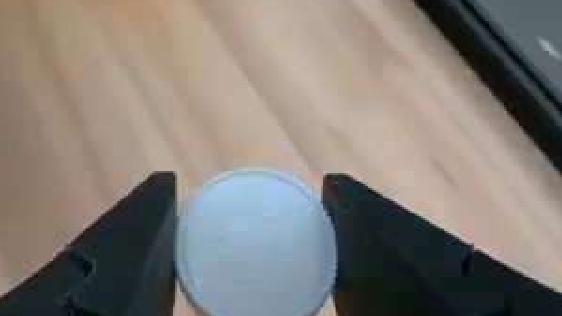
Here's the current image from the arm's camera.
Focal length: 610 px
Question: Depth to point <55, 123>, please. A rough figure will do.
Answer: ~27 cm

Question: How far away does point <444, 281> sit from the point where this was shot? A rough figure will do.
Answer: ~7 cm

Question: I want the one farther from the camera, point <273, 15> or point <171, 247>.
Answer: point <273, 15>

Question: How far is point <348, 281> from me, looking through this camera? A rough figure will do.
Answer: ~10 cm

